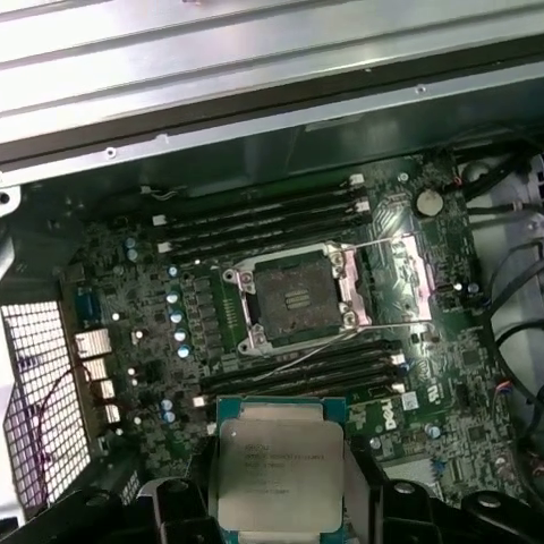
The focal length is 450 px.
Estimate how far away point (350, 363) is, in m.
0.340
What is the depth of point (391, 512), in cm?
10.4
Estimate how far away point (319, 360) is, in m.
0.341
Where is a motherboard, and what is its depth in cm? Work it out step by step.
Pixel: (325, 283)
Opposite edges: (85, 370), (478, 325)
Span in pixels = √((478 - 85)² + (370 - 325)²) = 396 px
Real span ≈ 29.5 cm
Distance from the camera = focal length · real span / span in pixels = 450 · 29.5 / 396 = 33.5 cm
